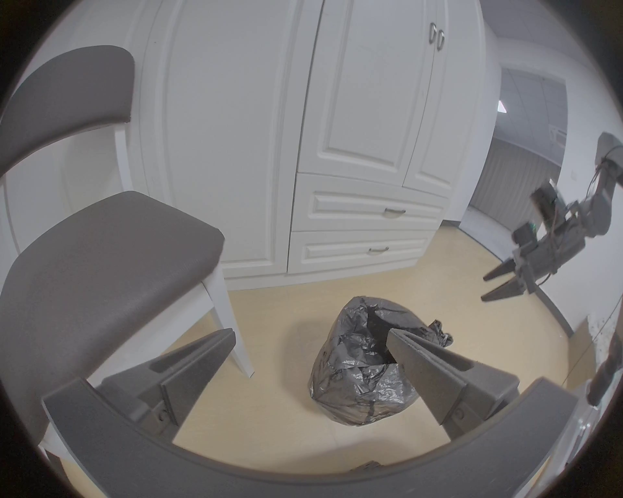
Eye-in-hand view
Is point column 434, row 288 more distant from the camera than 1.6 m? Answer: no
Is point column 173, row 236 more distant from the camera than 0.35 m? Answer: no
Is point column 211, row 192 more distant from the camera than 0.16 m? Answer: yes
Is point column 162, row 260 more distant from the camera than 0.06 m? Answer: yes
Is point column 278, row 210 more distant from the camera than 0.37 m? Answer: yes
Is point column 171, row 308 more distant from the camera than 0.068 m? Answer: yes
What is the distance between the camera and point column 251, row 387 in meters? Roughly is fine. Digits only. Answer: 0.36
Say how far point column 211, row 192 is from point column 251, row 387. I need it in meters. Roughly is fine. Digits only. Answer: 0.53
